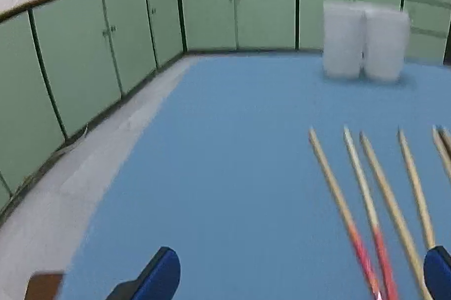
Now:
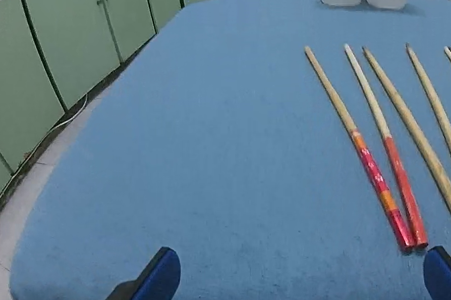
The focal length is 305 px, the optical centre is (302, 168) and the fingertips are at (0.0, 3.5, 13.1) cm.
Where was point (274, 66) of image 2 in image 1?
[281, 148]
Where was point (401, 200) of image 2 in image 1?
[383, 283]
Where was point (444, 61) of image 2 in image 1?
[430, 145]
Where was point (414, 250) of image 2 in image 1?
out of view
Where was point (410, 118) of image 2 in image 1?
[395, 209]
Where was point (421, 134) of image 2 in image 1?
[403, 225]
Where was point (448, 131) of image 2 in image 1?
[426, 222]
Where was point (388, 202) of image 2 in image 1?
[373, 284]
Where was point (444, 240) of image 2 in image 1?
out of view
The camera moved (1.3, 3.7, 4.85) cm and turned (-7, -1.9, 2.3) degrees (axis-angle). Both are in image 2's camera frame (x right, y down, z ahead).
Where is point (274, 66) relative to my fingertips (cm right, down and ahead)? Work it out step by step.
Match in image 1: (281, 148)
Lens distortion: too large to triangulate
Depth: about 27.8 cm
Right of the camera: about -2.6 cm
Down from the camera: about -9.7 cm
From the fingertips = (right, down, depth) - fingertips = (-2.6, -9.7, 27.8) - (0.0, 3.5, 13.1) = (-2.6, -13.2, 14.7) cm
Would closing now pinch that exact spot? no
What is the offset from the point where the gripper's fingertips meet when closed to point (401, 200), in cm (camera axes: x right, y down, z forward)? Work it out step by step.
Match in image 1: (383, 283)
Lens distortion: too large to triangulate
Depth: about 15.8 cm
Right of the camera: about 5.4 cm
Down from the camera: about 1.8 cm
From the fingertips = (right, down, depth) - fingertips = (5.4, 1.8, 15.8) - (0.0, 3.5, 13.1) = (5.4, -1.7, 2.7) cm
Would closing now pinch that exact spot? no
